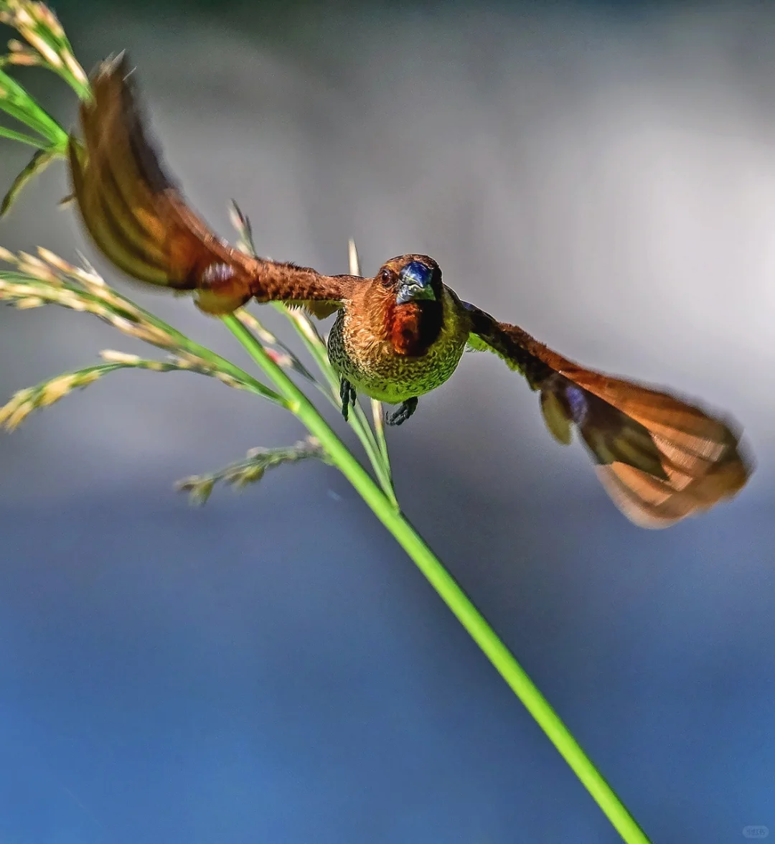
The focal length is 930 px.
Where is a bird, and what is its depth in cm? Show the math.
Pixel: (392, 321)
Endpoints: (68, 159), (737, 489)
Size in pixels = √((737 − 68)² + (489 − 159)²) = 746 px
Physical size ≈ 14.2 cm
Distance from the camera = focal length × physical size / size in pixels = 930 × 14.2 / 746 = 17.7 cm
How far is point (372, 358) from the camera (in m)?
0.185
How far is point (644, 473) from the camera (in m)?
0.191
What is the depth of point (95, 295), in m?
0.234
